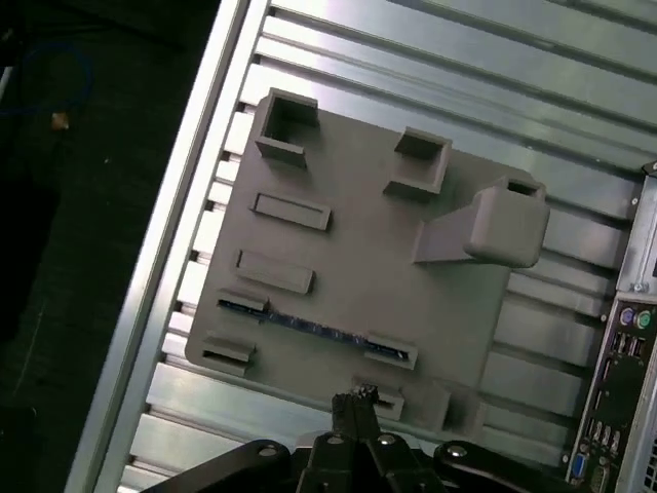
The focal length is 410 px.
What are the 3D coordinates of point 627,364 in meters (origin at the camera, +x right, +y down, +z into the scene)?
(0.203, 0.076, 0.272)

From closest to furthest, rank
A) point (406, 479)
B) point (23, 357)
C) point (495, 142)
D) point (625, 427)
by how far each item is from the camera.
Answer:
point (406, 479)
point (625, 427)
point (495, 142)
point (23, 357)

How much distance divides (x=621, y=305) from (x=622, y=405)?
71 millimetres

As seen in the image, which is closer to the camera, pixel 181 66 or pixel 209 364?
pixel 209 364

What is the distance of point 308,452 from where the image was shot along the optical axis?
0.12 m

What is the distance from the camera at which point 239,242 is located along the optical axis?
0.30 m

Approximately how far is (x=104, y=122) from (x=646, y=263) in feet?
4.14

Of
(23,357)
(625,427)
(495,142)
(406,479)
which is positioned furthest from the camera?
(23,357)

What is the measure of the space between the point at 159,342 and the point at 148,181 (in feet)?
3.10

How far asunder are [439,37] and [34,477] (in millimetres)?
1428

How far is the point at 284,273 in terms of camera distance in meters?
0.29

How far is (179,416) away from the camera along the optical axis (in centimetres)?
30.3

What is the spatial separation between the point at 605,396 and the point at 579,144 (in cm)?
18.9

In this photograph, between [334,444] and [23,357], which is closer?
[334,444]

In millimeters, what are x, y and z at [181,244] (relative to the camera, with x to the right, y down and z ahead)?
(-110, -5, 307)

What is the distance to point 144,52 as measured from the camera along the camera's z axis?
114.6cm

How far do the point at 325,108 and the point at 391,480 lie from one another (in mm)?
272

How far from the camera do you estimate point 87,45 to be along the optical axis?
3.756ft

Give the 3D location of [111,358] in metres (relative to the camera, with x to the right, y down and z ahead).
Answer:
(-0.161, 0.080, 0.302)

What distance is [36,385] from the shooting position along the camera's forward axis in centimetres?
110.7

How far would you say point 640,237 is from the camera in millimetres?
303

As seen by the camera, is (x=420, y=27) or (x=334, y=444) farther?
(x=420, y=27)

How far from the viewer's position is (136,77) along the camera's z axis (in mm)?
1143
